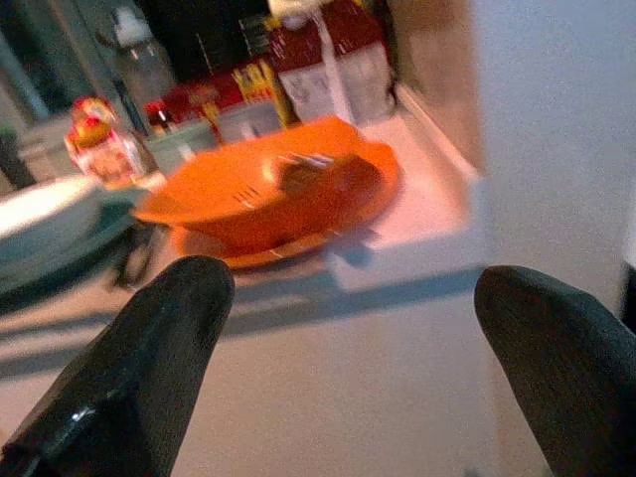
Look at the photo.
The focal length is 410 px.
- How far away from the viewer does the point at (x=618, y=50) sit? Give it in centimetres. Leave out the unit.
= 21.4
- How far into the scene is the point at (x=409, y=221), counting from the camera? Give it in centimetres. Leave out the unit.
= 28.8
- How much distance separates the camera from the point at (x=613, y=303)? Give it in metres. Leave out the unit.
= 0.300
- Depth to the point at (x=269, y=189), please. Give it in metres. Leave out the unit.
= 0.382
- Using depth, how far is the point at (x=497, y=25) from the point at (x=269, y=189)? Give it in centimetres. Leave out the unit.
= 23.0
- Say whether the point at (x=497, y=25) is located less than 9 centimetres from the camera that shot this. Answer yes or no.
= no
